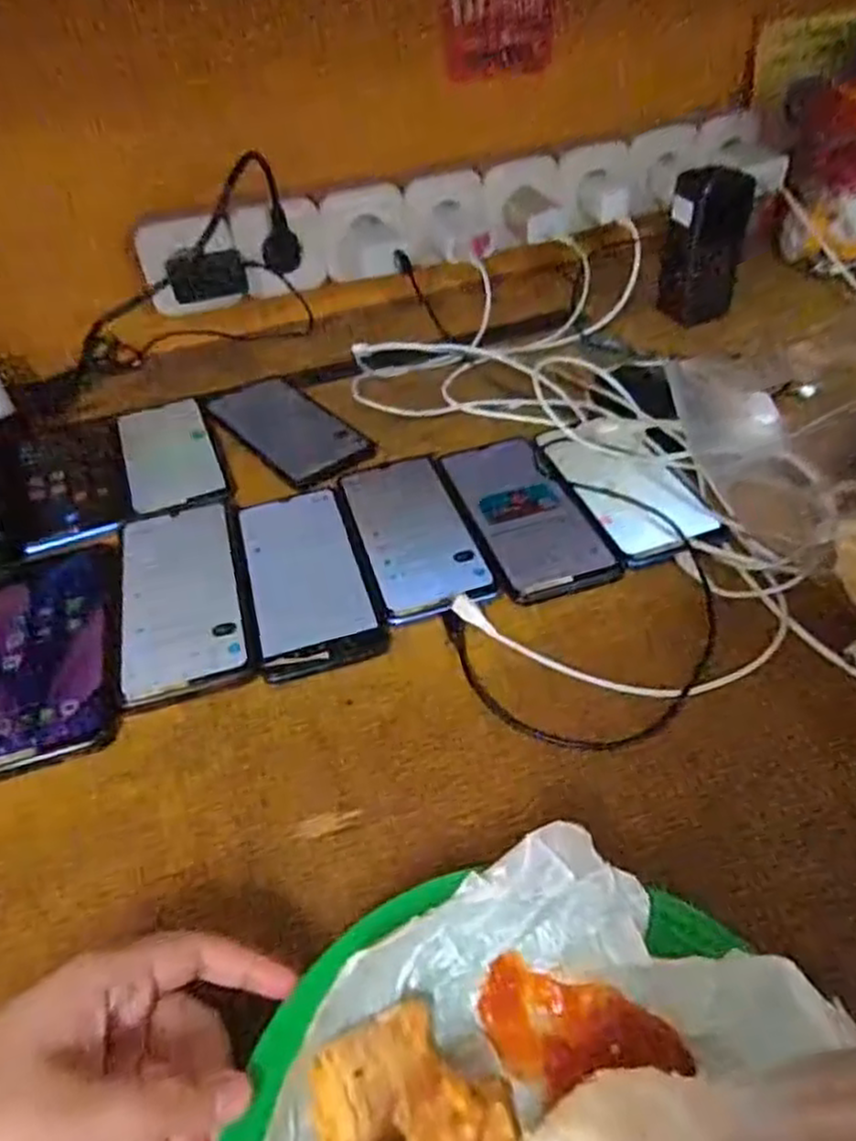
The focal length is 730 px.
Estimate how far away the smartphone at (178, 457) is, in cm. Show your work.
Edge pixels: (157, 408), (182, 506)
Real size across the view ≈ 8.1 cm
Apparent size = √((182 − 157)² + (506 − 408)²) = 101 px
Distance from the camera = focal length × real size ÷ apparent size = 730 × 8.1 ÷ 101 = 58.5 cm
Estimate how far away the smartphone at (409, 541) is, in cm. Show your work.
Edge pixels: (388, 464), (441, 613)
Real size across the view ≈ 10.6 cm
Apparent size = √((441 − 388)² + (613 − 464)²) = 158 px
Distance from the camera = focal length × real size ÷ apparent size = 730 × 10.6 ÷ 158 = 49.0 cm
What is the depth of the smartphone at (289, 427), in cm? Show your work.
Edge pixels: (204, 403), (374, 453)
Real size across the view ≈ 14.8 cm
Apparent size = √((374 − 204)² + (453 − 403)²) = 177 px
Distance from the camera = focal length × real size ÷ apparent size = 730 × 14.8 ÷ 177 = 61.0 cm
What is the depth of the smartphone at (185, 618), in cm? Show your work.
Edge pixels: (185, 508), (184, 694)
Real size across the view ≈ 11.8 cm
Apparent size = √((185 − 184)² + (694 − 508)²) = 186 px
Distance from the camera = focal length × real size ÷ apparent size = 730 × 11.8 ÷ 186 = 46.3 cm
